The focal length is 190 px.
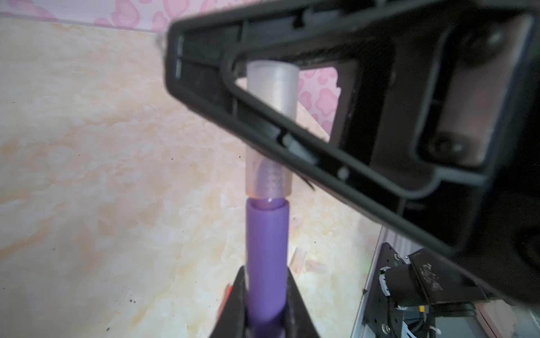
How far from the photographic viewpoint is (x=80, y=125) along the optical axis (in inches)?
10.57

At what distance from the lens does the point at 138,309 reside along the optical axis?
201 millimetres

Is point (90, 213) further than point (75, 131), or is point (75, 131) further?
point (75, 131)

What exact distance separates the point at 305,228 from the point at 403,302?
0.675ft

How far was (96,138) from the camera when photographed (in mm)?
270

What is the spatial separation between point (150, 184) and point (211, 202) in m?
0.091

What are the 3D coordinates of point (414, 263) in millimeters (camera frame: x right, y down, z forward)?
(261, 152, 325)

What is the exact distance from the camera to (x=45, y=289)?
17.7cm

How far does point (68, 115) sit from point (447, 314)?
611 millimetres

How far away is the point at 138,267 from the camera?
0.718ft

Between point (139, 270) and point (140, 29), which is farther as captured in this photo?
point (140, 29)

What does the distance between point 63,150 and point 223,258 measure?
24.7 cm

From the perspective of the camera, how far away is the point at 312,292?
306mm

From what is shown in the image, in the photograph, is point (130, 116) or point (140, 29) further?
point (140, 29)

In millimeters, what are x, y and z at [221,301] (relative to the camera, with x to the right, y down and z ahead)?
(-52, 158, 240)

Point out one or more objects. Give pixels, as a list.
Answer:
- clear pen cap (271,87)
- purple pen (266,248)

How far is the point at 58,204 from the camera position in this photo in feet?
0.702

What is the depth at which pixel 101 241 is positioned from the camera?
0.705 feet
